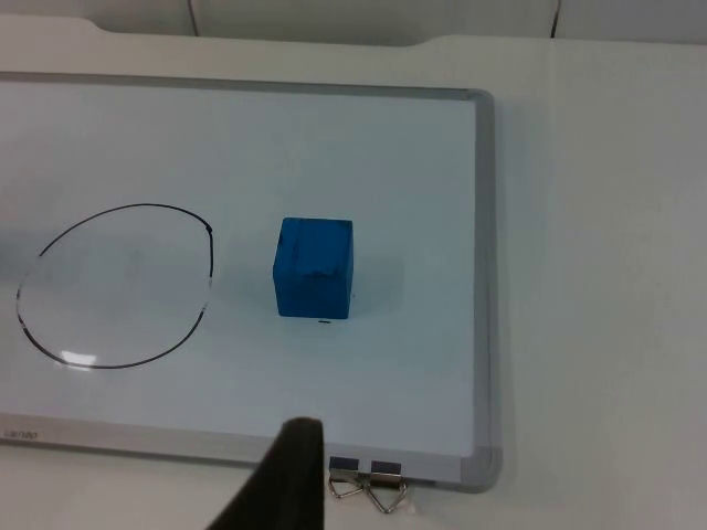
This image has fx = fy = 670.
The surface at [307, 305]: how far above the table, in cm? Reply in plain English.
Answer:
It's 2.2 centimetres up.
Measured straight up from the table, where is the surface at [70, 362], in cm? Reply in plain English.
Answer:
It's 0.0 centimetres up.
